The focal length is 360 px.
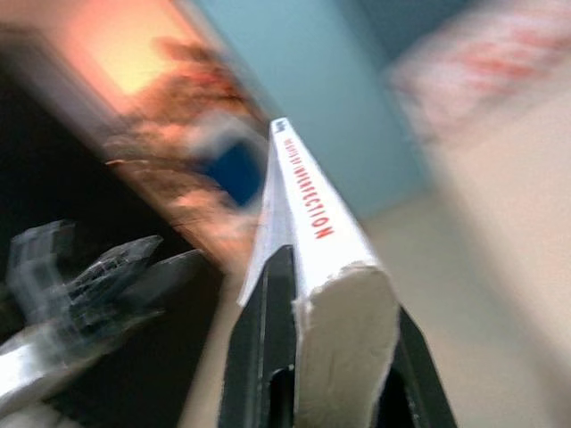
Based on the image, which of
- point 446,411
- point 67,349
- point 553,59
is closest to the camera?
point 446,411

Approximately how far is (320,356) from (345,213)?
3.0cm

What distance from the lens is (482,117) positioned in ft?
2.970

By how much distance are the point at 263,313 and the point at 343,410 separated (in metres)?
0.022

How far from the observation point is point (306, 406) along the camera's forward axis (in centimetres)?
6.3

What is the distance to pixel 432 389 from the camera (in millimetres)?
61

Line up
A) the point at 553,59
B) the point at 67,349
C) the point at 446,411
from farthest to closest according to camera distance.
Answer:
the point at 553,59 → the point at 67,349 → the point at 446,411

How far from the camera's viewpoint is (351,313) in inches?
2.39

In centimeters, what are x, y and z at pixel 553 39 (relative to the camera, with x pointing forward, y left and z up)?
(84.7, -63.1, 39.8)

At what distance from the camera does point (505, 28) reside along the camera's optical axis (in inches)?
35.48

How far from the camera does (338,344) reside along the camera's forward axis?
6.1 centimetres

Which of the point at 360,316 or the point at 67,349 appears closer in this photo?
the point at 360,316

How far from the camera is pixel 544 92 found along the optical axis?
2.768 ft

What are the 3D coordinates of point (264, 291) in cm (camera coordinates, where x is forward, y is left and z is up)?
(7.7, 0.5, -1.8)

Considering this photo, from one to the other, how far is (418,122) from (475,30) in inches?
13.59

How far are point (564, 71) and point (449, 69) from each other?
9.96 inches

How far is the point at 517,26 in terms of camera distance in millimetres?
879

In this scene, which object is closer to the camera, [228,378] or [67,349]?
[228,378]

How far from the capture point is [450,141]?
0.929m

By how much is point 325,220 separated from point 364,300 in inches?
0.82

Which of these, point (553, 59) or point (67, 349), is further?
point (553, 59)

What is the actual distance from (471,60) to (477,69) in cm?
3.0

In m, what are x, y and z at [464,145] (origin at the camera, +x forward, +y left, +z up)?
(0.889, -0.443, 0.156)
